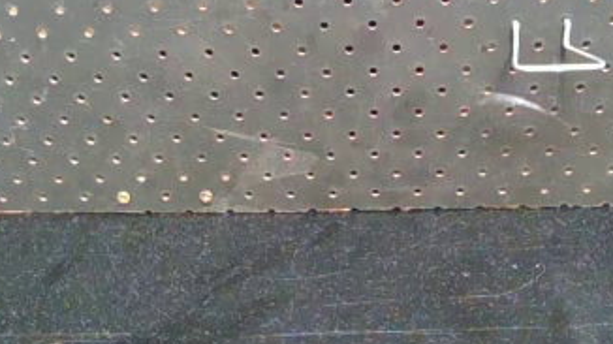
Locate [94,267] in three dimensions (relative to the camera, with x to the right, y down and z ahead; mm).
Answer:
(-118, 54, 355)

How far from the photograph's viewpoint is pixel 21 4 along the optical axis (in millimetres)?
334

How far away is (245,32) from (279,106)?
0.046m

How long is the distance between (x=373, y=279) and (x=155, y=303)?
0.115 metres

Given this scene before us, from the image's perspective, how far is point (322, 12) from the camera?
0.323 m

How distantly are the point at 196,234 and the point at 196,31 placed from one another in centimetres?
12.1

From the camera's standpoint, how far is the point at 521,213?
368 millimetres

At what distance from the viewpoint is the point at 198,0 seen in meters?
0.326

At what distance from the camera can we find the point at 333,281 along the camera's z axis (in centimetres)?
33.1

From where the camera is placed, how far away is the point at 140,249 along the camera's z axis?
367mm

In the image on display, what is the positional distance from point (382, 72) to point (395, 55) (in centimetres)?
1.2

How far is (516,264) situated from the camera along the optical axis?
33.0 cm

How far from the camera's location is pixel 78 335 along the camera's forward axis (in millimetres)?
313

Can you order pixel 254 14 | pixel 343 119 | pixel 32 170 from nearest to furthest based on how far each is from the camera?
pixel 254 14 < pixel 343 119 < pixel 32 170

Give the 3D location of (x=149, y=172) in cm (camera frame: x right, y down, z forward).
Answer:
(-9.4, 0.0, 37.9)

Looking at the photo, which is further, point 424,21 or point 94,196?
point 94,196

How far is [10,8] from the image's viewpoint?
13.23 inches

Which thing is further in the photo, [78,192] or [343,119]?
[78,192]

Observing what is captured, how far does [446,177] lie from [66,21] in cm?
23.2

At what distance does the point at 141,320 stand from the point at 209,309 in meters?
0.034

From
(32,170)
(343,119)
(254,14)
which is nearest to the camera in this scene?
(254,14)

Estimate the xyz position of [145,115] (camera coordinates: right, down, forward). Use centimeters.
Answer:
(-9.2, -3.3, 36.1)

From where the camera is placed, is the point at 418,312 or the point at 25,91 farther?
the point at 25,91
